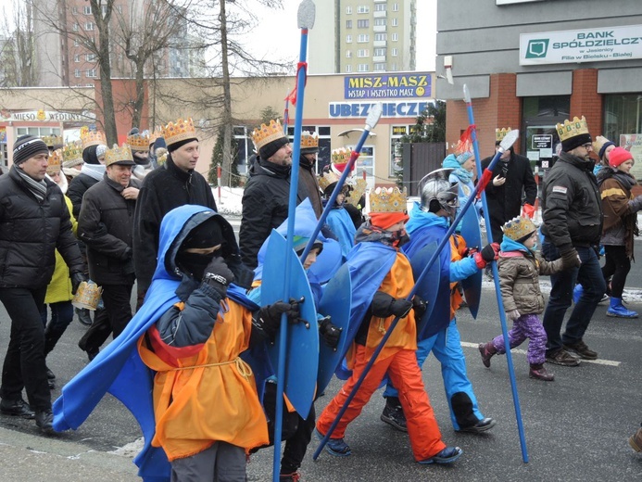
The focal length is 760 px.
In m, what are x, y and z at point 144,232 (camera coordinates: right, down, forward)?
(-1.13, -0.06, 4.83)

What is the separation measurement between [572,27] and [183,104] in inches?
688

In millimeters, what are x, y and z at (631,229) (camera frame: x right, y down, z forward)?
(3249, -121, 7914)

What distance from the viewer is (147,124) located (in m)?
36.4

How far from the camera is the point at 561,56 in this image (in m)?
19.4

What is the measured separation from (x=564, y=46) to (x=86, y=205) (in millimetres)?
16360

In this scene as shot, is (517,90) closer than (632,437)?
No

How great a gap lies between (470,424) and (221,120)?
26585mm

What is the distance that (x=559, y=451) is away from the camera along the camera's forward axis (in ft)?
14.8

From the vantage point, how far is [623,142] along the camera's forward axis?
19.3 meters

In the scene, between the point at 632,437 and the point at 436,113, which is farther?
the point at 436,113

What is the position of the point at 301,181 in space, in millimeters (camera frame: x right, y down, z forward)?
(-154, -474, 5992)

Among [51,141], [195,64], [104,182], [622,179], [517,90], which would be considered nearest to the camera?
[104,182]

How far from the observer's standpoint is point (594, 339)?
7.11 metres

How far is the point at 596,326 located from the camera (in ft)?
25.1

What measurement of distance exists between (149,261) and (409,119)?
29615 millimetres

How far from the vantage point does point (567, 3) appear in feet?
63.5

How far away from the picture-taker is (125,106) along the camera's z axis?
30.4m

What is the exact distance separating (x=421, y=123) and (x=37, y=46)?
39555mm

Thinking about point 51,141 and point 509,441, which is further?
point 51,141

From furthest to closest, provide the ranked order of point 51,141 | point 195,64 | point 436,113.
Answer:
1. point 195,64
2. point 436,113
3. point 51,141

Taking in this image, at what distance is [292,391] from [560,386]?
321 cm

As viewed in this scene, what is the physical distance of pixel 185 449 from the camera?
3.04 m
